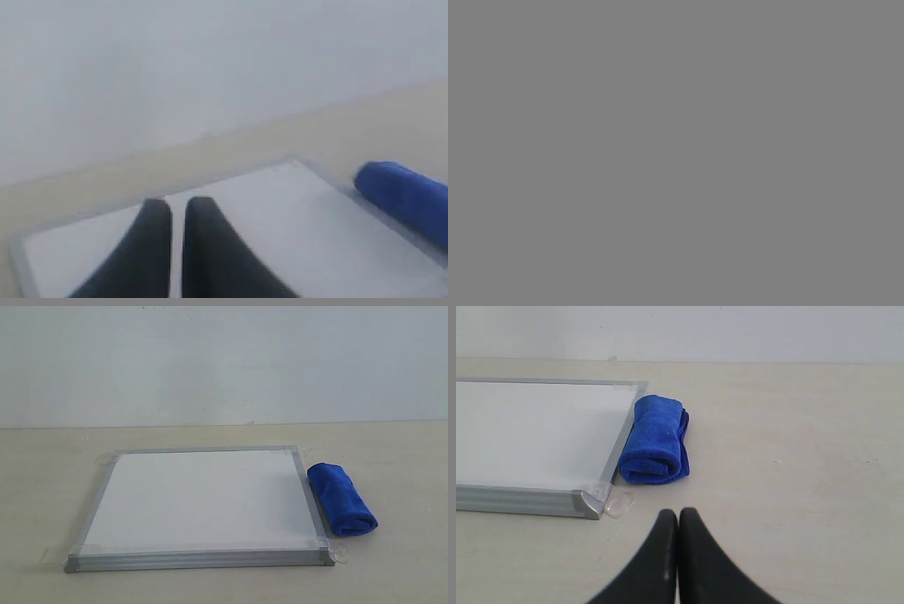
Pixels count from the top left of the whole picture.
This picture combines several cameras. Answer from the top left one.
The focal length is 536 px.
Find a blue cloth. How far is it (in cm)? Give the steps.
Location: (429, 207)
Edges: (414, 231), (440, 182)
Apparent size = √((440 − 414)² + (231 − 182)²) = 55 px
True size ≈ 6.1 cm
Distance from the camera = focal length × true size ÷ apparent size = 536 × 6.1 ÷ 55 = 59.4 cm
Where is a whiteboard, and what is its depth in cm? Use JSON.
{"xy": [314, 247], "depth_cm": 57.5}
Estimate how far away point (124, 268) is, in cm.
8.6
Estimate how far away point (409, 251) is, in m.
0.56
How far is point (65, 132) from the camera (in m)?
0.71
